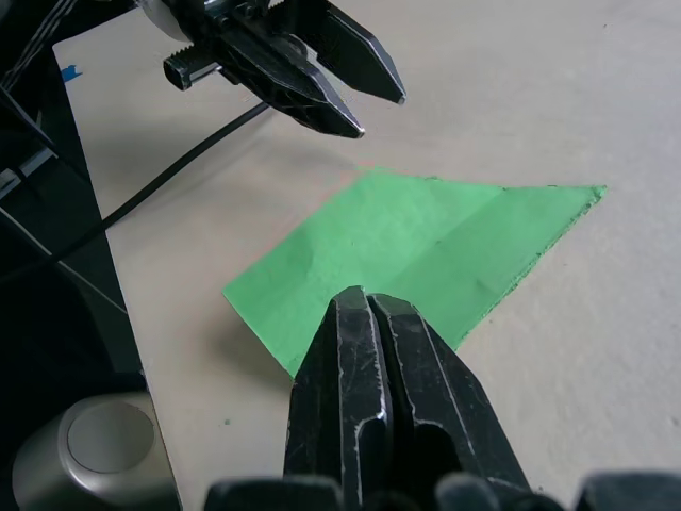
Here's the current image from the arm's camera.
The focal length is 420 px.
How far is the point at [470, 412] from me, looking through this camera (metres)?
0.060 m
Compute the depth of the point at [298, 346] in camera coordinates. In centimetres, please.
16.9 cm
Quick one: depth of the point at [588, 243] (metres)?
0.161 m
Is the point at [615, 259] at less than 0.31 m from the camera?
yes
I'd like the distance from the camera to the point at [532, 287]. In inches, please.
6.2 in
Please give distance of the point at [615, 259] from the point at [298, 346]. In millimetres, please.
126 mm
